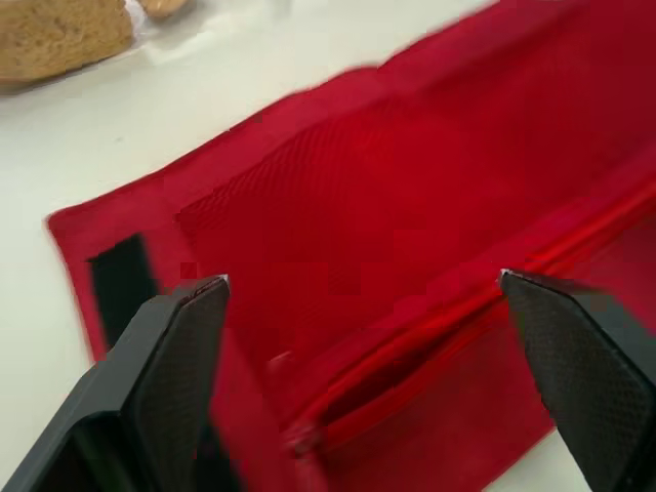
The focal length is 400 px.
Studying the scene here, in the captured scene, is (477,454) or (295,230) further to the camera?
(295,230)

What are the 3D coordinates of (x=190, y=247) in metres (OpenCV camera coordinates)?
(-0.056, 0.001, 0.161)

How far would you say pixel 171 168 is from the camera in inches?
7.38

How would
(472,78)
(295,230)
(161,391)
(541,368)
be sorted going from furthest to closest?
(472,78), (295,230), (541,368), (161,391)

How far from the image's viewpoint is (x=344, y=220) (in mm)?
161

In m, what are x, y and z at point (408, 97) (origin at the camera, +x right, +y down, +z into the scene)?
(0.038, -0.071, 0.194)

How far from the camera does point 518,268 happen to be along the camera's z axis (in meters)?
0.119

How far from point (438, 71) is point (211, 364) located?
7.11 inches

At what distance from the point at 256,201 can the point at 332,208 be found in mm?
32

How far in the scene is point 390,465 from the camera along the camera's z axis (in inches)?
4.29

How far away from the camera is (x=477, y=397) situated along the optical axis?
0.111 metres

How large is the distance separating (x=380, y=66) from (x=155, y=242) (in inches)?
5.67

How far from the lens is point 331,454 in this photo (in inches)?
4.29

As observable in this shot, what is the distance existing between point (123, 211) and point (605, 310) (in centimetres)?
17.6

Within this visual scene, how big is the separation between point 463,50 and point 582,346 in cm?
18.6

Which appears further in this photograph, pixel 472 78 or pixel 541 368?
pixel 472 78

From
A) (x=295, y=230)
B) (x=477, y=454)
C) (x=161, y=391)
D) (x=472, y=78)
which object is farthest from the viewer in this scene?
(x=472, y=78)

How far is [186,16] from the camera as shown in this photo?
0.987 ft

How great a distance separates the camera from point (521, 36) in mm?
214

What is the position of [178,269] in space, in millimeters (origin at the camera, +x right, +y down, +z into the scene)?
(-59, 9, 156)

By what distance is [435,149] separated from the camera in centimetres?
18.0

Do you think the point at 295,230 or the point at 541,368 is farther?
the point at 295,230

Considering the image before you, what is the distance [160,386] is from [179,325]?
1.1 centimetres
